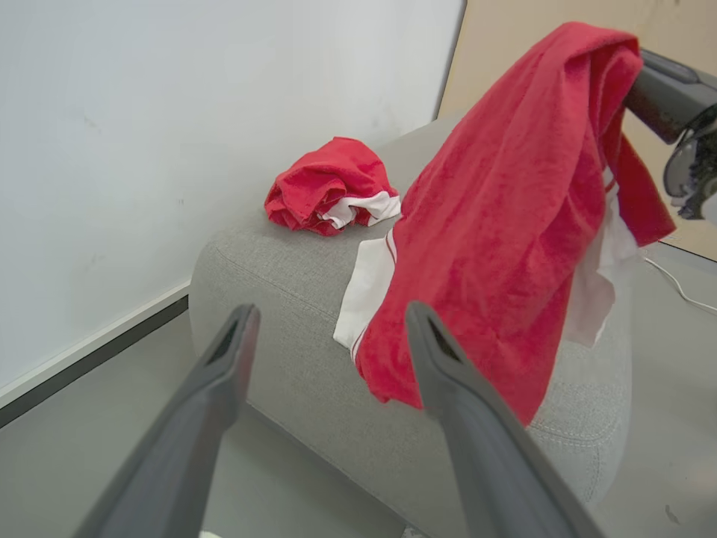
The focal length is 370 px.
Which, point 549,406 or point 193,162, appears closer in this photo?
point 549,406

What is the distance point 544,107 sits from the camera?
0.659 feet

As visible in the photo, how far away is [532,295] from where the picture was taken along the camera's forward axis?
0.219 meters

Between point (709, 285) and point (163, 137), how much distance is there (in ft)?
5.113

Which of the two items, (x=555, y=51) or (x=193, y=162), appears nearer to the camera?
(x=555, y=51)

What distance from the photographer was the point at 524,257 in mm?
210

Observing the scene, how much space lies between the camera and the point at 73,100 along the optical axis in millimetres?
461

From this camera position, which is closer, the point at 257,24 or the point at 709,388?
the point at 257,24

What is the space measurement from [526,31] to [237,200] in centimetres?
103.9

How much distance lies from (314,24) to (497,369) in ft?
2.781

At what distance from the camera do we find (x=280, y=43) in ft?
2.451

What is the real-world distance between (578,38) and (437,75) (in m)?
1.521

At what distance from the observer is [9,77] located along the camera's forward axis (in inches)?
15.34

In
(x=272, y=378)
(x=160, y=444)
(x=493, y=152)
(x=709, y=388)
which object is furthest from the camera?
(x=709, y=388)

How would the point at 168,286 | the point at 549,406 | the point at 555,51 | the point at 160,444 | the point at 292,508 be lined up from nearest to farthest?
the point at 160,444
the point at 555,51
the point at 549,406
the point at 292,508
the point at 168,286

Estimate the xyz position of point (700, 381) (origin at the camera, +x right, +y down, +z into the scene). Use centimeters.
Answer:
(77.4, 25.5, 84.9)

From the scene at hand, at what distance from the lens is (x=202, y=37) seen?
1.950 ft

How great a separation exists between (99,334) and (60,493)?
0.268 meters

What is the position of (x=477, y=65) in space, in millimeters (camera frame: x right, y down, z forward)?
(404, -694, 1298)

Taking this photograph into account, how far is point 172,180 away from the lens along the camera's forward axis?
25.62 inches

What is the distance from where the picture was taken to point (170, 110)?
1.950 feet

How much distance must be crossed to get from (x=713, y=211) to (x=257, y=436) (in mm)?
632

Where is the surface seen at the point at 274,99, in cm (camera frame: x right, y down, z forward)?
(-18.4, -37.2, 79.6)
